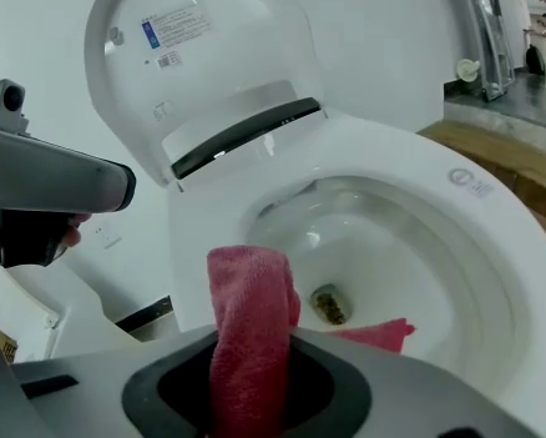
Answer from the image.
<question>Give a pixel on a red cloth, and its distance along the optical axis in centimeters.</question>
<answer>(251,343), 6.4 cm</answer>
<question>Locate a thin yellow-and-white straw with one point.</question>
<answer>I can't spot any thin yellow-and-white straw.</answer>
